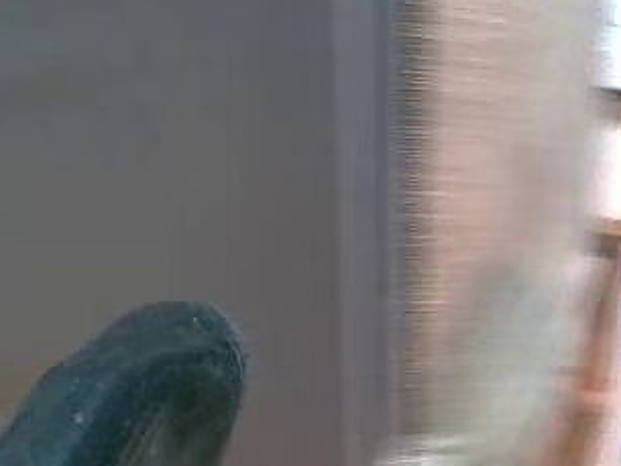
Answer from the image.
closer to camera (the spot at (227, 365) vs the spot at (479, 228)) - the spot at (227, 365)
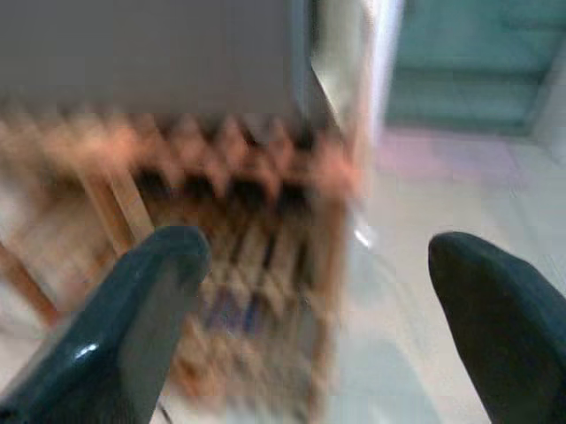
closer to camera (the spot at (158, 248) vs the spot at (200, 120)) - the spot at (158, 248)
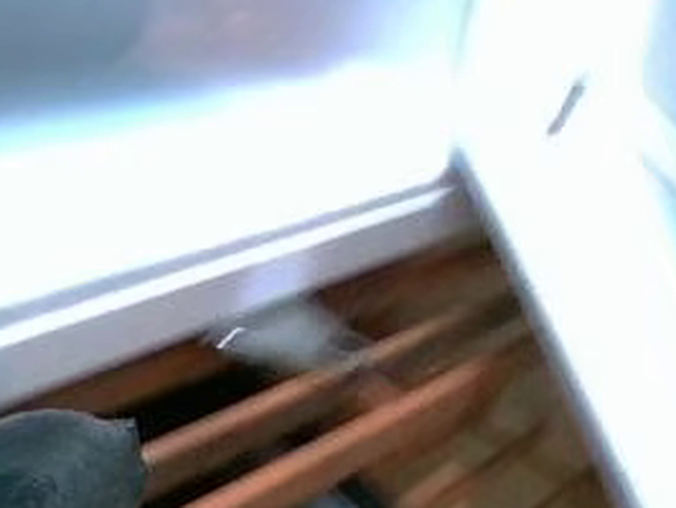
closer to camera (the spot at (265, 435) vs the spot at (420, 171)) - the spot at (265, 435)
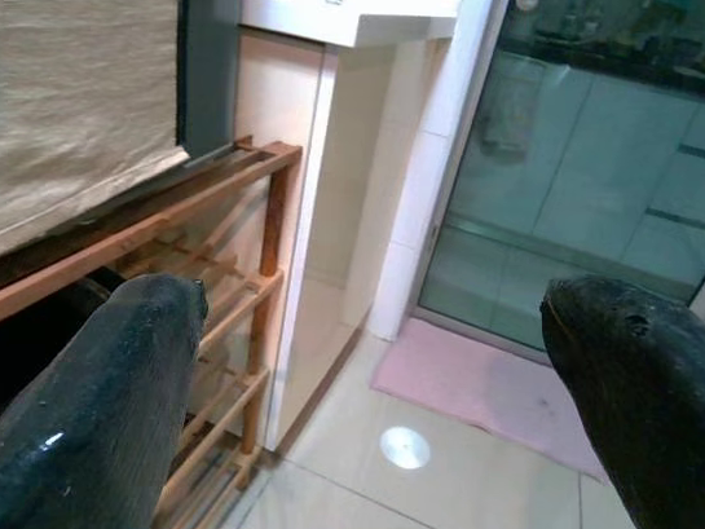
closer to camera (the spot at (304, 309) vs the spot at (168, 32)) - the spot at (168, 32)
